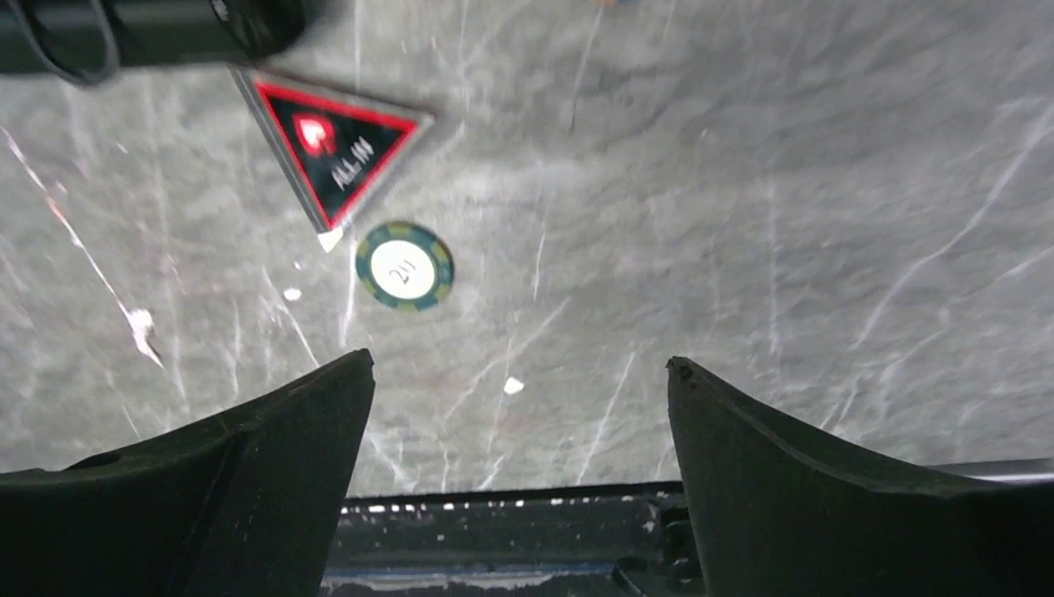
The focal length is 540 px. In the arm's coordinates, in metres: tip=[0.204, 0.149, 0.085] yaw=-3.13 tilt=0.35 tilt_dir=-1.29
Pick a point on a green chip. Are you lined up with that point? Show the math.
Green chip: at (405, 265)
Going straight down, the gripper lands at: (541, 246)
Gap right in the picture ≈ -0.055 m
Gap up in the picture ≈ -0.009 m
Picture right, in the arm's axes = (cos(yaw), sin(yaw)) = (cos(-3.13), sin(-3.13)) = (-1.000, -0.012)
Picture up, in the arm's axes = (-sin(yaw), cos(yaw)) = (0.012, -1.000)
Move = gap right × picture right + gap up × picture up = -0.055 × (-1.000, -0.012) + (-0.009) × (0.012, -1.000) = (0.055, 0.010) m
Goal = tip + move = (0.204, 0.149) + (0.055, 0.010) = (0.259, 0.159) m
Distance to move = √(0.055² + 0.010²) = 0.056 m
Lined up (within 0.02 m)? 0.056 ≥ 0.02, so no
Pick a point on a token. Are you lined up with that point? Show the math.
Token: at (333, 138)
Going straight down, the gripper lands at: (541, 246)
Gap right in the picture ≈ -0.074 m
Gap up in the picture ≈ 0.043 m
Picture right, in the arm's axes = (cos(yaw), sin(yaw)) = (cos(-3.13), sin(-3.13)) = (-1.000, -0.012)
Picture up, in the arm's axes = (-sin(yaw), cos(yaw)) = (0.012, -1.000)
Move = gap right × picture right + gap up × picture up = -0.074 × (-1.000, -0.012) + 0.043 × (0.012, -1.000) = (0.075, -0.042) m
Goal = tip + move = (0.204, 0.149) + (0.075, -0.042) = (0.279, 0.107) m
Distance to move = √(0.075² + (-0.042)²) = 0.086 m
Lined up (within 0.02 m)? 0.086 ≥ 0.02, so no
